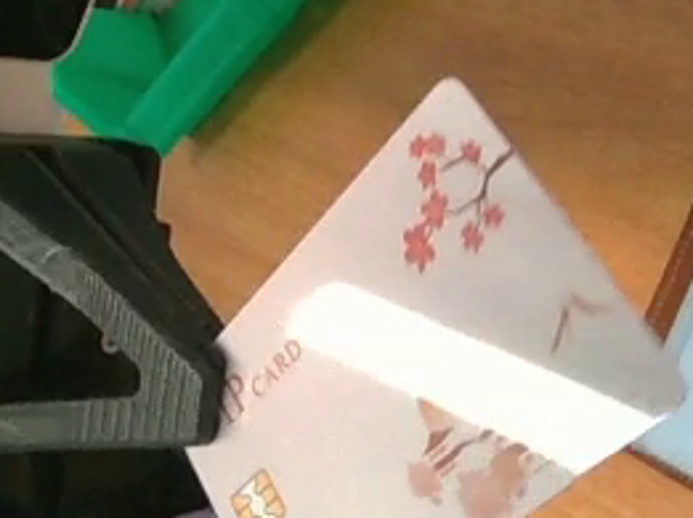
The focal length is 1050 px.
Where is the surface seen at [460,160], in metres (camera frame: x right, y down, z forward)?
(0.015, -0.013, 0.145)

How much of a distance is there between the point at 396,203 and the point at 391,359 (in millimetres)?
23

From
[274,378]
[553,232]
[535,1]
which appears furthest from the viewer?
[535,1]

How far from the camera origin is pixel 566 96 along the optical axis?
38.9cm

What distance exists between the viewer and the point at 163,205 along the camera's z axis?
0.57 m

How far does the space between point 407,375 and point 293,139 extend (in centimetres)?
35.5

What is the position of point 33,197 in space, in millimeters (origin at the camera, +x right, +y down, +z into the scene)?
(-62, -12, 200)

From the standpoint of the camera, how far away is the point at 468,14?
1.413 feet

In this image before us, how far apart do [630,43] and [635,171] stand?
46mm

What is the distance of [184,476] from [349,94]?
193 millimetres

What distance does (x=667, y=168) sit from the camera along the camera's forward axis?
13.98 inches

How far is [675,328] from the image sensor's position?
33.4 centimetres

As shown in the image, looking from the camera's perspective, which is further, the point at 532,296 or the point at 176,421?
the point at 176,421

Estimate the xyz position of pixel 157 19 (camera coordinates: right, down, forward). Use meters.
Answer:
(-0.110, -0.140, 0.599)

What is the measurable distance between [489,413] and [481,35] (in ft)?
1.00

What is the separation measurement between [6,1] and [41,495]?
28.3 cm

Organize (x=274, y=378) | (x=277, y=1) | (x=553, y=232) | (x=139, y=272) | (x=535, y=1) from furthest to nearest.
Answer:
(x=277, y=1) → (x=535, y=1) → (x=139, y=272) → (x=274, y=378) → (x=553, y=232)

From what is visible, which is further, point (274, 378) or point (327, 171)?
point (327, 171)

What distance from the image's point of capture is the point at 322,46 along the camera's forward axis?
0.49 metres

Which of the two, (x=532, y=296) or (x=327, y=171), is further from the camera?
(x=327, y=171)

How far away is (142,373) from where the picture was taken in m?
0.18

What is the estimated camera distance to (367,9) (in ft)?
1.56

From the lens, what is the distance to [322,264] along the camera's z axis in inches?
6.46
